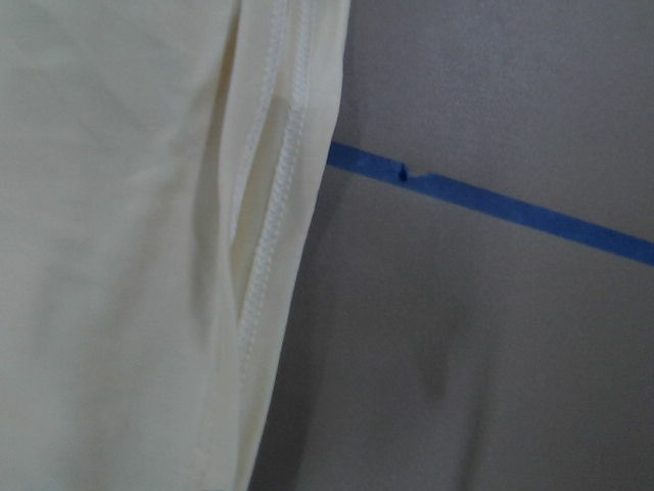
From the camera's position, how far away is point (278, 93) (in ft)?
0.604

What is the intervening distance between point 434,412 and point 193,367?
97mm

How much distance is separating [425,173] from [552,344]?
8.9 centimetres

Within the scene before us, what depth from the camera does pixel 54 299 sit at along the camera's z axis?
0.175 metres

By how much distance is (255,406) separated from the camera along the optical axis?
0.182 m

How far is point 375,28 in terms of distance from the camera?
199mm

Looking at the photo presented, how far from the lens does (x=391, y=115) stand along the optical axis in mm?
196

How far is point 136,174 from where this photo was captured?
0.179 meters

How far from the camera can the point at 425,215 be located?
0.636ft

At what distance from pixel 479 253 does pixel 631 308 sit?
2.86 inches

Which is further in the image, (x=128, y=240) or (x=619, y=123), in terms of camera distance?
(x=619, y=123)

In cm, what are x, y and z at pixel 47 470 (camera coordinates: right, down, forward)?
(-10.2, 8.2, 17.1)

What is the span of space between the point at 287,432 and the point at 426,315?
71 mm

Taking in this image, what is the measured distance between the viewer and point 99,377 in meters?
0.176

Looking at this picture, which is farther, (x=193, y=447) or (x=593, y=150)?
(x=593, y=150)

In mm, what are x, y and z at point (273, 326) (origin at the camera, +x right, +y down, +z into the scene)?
(-21, 32, 184)

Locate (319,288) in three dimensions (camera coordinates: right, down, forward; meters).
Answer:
(-0.004, 0.018, 0.188)

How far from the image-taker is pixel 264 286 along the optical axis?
0.184 m

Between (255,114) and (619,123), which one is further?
(619,123)

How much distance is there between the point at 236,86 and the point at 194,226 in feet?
0.186

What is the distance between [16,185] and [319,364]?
0.434 ft
